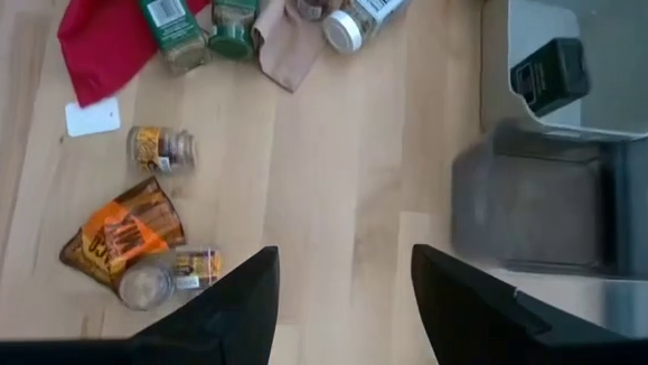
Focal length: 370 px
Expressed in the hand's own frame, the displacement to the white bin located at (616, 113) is 31.4cm right, 0.7cm up and 29.9cm forward.
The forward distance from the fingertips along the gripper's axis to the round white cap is 30.7cm.
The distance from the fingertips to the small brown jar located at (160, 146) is 27.0cm.
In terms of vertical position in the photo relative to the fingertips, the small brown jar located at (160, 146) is further up.
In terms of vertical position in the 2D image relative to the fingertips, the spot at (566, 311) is further down.
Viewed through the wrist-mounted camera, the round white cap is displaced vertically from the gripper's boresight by 8.6cm up.
